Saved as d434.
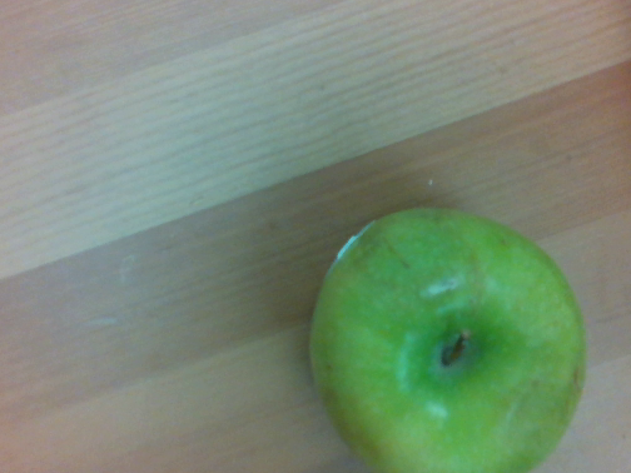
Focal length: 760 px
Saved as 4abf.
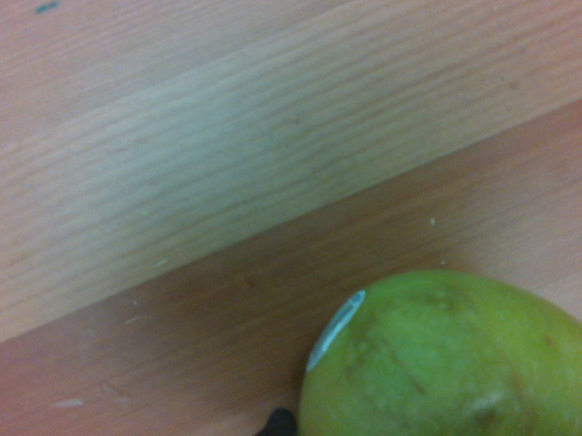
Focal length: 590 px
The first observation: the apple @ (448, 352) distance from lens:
0.166 m.
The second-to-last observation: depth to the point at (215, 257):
0.203 m.
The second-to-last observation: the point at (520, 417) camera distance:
0.164 m.
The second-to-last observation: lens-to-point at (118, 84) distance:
0.197 m.
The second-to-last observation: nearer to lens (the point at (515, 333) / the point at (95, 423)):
The point at (515, 333).
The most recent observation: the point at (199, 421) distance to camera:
0.132 m.
